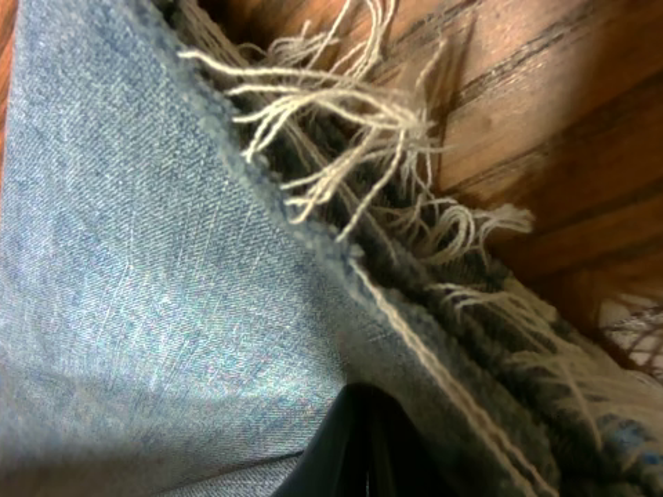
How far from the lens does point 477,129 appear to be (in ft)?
0.200

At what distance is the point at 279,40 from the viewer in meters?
0.071

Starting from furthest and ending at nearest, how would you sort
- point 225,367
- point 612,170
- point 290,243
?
point 225,367 > point 290,243 > point 612,170

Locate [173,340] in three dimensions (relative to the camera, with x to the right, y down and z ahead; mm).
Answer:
(-37, 22, 110)

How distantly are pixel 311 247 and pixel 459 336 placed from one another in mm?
29

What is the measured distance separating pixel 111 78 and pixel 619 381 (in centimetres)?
10.2

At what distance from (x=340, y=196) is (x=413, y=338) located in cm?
2.6

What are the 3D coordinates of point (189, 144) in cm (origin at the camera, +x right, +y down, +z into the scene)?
(-2.6, -1.9, 8.4)

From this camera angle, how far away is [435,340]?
7.1 cm

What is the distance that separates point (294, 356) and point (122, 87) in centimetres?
6.1

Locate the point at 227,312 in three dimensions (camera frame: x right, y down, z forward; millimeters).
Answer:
(-22, 14, 97)

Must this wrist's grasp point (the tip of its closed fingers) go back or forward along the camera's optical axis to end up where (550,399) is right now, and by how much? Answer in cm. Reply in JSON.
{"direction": "back", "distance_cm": 2.6}

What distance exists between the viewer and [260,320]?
0.306ft

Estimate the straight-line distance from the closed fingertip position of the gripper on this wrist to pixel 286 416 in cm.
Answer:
2.0

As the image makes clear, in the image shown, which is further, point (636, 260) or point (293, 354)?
point (293, 354)

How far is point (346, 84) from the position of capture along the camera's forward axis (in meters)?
0.067

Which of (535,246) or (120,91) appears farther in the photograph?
(120,91)

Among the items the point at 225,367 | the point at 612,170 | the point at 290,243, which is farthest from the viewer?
the point at 225,367

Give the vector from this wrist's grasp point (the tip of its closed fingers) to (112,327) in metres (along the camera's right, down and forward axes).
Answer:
(-0.064, -0.014, 0.026)

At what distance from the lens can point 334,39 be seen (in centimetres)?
6.6

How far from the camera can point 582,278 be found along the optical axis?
6.4cm

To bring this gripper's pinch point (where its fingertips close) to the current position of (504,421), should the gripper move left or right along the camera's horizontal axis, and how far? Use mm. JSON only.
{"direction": "right", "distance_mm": 20}

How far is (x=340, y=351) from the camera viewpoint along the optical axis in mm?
87

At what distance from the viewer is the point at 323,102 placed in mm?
70

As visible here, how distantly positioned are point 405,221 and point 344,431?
0.114 ft

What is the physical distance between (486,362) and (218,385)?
66 mm
